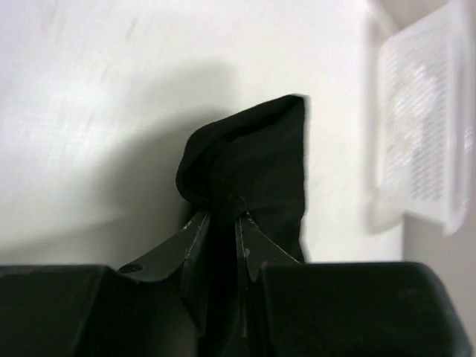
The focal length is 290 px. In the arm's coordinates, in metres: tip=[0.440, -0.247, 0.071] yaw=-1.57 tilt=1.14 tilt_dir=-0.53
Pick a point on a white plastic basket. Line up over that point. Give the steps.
White plastic basket: pixel (425, 85)
Where the gripper would land: (159, 209)
Gap right in the image ≈ 0.403 m
Gap up in the image ≈ 0.167 m
Image right, in the arm's axes = (cos(yaw), sin(yaw)) = (cos(-1.57), sin(-1.57)) = (0.001, -1.000)
Image up, in the arm's axes = (-sin(yaw), cos(yaw)) = (1.000, 0.001)
Move = gap right * image right + gap up * image up = 0.403 * (0.001, -1.000) + 0.167 * (1.000, 0.001) = (0.167, -0.403) m
Target = tip + move = (0.440, -0.247) + (0.167, -0.403) = (0.607, -0.650) m
Length of the move = sqrt(0.167^2 + (-0.403)^2) = 0.436 m
Lined up before the move (within 0.02 m)? 0.436 >= 0.02, so no
